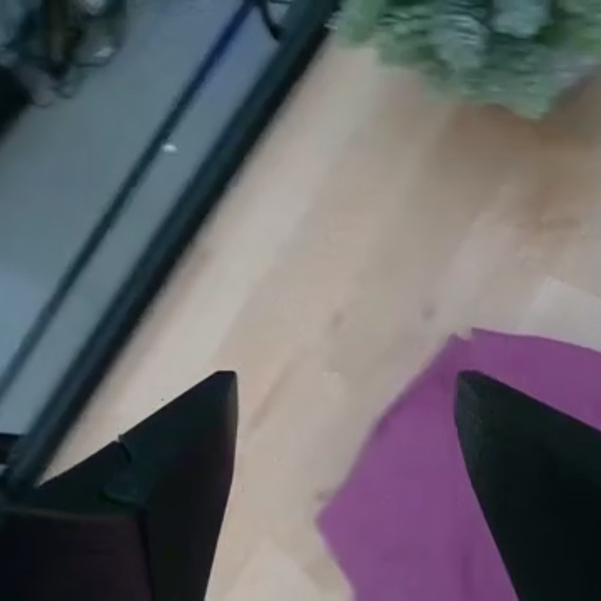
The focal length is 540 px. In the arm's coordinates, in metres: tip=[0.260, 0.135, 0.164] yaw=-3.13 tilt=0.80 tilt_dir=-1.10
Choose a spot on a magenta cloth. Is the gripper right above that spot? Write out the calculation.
Magenta cloth: pixel (403, 526)
Where the gripper would land: (479, 457)
Offset right in the image ≈ -0.030 m
Offset up in the image ≈ -0.031 m
Image right, in the arm's axes = (cos(yaw), sin(yaw)) = (cos(-3.13), sin(-3.13)) = (-1.000, -0.012)
Image up, in the arm's axes = (-sin(yaw), cos(yaw)) = (0.012, -1.000)
Move = offset right × image right + offset up × image up = -0.030 × (-1.000, -0.012) + (-0.031) × (0.012, -1.000) = (0.030, 0.031) m
New position = tip + move = (0.260, 0.135) + (0.030, 0.031) = (0.290, 0.166) m
Length of the move = √(0.030² + 0.031²) = 0.043 m
Lined up (within 0.02 m)? 0.043 ≥ 0.02, so no
